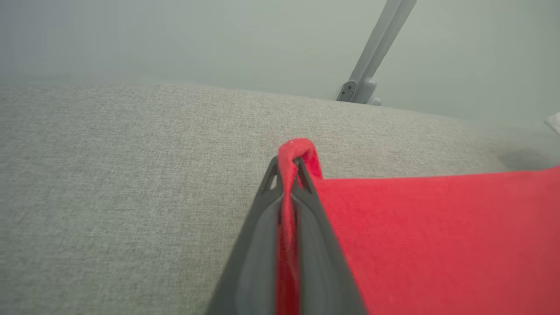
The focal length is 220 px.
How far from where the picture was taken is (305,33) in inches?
17.55

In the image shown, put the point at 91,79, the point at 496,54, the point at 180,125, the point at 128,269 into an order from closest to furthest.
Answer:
the point at 128,269 < the point at 180,125 < the point at 91,79 < the point at 496,54

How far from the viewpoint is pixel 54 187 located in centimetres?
12.2

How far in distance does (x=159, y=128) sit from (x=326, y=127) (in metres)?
0.15

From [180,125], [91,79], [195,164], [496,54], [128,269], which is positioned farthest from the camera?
[496,54]

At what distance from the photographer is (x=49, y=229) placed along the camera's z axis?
0.354 ft

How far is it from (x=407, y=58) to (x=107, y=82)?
59.2cm

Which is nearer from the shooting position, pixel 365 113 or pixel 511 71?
pixel 365 113

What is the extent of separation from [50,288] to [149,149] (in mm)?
90

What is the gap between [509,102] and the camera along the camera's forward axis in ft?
2.09

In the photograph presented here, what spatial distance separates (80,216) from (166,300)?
2.73 inches

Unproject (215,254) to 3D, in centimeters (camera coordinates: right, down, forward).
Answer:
(-3.6, 5.8, 11.6)

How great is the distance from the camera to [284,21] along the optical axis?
42.5 cm

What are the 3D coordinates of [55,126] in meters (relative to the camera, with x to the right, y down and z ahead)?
(-0.168, -0.017, 0.151)

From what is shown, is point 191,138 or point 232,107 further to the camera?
point 232,107

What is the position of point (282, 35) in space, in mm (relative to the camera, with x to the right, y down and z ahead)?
(2, -238, 446)

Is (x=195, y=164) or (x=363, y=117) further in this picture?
(x=363, y=117)

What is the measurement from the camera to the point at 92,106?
171mm

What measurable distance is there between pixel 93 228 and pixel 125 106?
10.6 cm

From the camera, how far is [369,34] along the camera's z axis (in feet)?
1.50

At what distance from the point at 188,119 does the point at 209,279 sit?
125 millimetres

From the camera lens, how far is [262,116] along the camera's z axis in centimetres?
20.1

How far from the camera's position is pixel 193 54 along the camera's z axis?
46.5 centimetres
